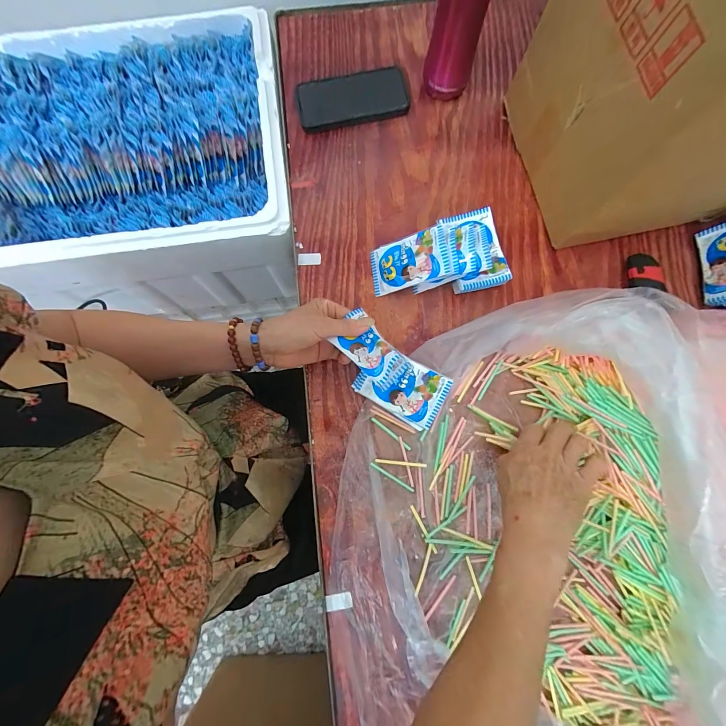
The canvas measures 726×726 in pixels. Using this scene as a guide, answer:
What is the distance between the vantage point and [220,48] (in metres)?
0.539

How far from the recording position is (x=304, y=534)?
1.692ft

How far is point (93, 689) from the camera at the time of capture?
165 millimetres

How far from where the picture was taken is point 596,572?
0.381 metres

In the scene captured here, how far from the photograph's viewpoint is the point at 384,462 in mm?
406

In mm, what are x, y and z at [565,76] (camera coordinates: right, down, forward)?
(229, -324, 366)

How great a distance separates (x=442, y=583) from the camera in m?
0.385

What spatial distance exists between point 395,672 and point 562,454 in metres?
0.306

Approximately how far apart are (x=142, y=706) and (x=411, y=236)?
46.7 cm

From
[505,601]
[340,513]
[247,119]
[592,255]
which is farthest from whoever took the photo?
[247,119]

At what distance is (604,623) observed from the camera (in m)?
0.366

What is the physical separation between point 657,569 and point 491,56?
743 millimetres

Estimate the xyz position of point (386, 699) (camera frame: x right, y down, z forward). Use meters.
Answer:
(0.025, 0.367, 0.353)

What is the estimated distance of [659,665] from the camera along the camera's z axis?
34.4 centimetres

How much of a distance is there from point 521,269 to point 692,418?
259 mm

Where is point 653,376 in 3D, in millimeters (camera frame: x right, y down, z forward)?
(270, 12, 301)

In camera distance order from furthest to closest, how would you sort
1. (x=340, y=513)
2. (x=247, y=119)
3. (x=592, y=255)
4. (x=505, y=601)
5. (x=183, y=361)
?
(x=247, y=119) > (x=592, y=255) > (x=340, y=513) > (x=183, y=361) > (x=505, y=601)

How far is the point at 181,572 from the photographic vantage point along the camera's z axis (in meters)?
0.227

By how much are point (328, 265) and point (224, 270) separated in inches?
7.52

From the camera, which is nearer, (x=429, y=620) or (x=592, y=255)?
(x=429, y=620)

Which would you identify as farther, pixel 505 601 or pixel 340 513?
pixel 340 513

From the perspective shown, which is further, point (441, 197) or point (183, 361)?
point (441, 197)

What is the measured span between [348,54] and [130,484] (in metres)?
0.674
